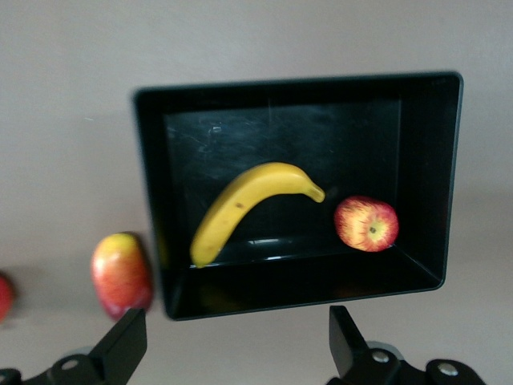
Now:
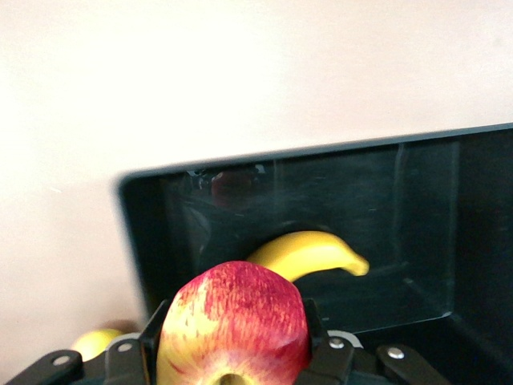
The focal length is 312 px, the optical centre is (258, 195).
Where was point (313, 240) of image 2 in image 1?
[283, 167]
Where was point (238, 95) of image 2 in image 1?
[229, 52]
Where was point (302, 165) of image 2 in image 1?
[277, 111]
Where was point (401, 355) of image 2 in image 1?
on the gripper
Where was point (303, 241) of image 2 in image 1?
[275, 167]
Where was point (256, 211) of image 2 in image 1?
[240, 146]
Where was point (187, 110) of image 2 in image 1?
[190, 62]
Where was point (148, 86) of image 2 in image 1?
[161, 42]
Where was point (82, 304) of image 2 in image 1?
[102, 213]
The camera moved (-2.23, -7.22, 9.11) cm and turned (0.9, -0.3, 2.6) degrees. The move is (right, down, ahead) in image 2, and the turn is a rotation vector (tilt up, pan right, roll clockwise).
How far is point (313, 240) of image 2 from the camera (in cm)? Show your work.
Same point in image 1: (283, 167)
Lens distortion: small
Corrected for the turn = (283, 167) rotated by (-0.9, 0.3, -2.6) degrees = (283, 171)
Shift in y = 171 - 240 = -69 px
Pixels from centre = 171 - 195 = -24 px
Depth = (focal length * move down - pixels from centre * move ahead) / shift = (312 * (-7.22) - (-24) * 9.11) / (-69) = (-2252.64 - (-218.64)) / (-69) = -2034 / (-69) = 29.5 cm
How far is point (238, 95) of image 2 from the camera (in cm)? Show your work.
Same point in image 1: (229, 52)
Lens distortion: small
Corrected for the turn = (229, 52) rotated by (-0.9, 0.3, -2.6) degrees = (225, 59)
Shift in y = 59 - 95 = -36 px
Pixels from centre = 59 - 195 = -136 px
Depth = (focal length * move down - pixels from centre * move ahead) / shift = (312 * (-7.22) - (-136) * 9.11) / (-36) = (-2252.64 - (-1238.96)) / (-36) = -1013.68 / (-36) = 28.2 cm
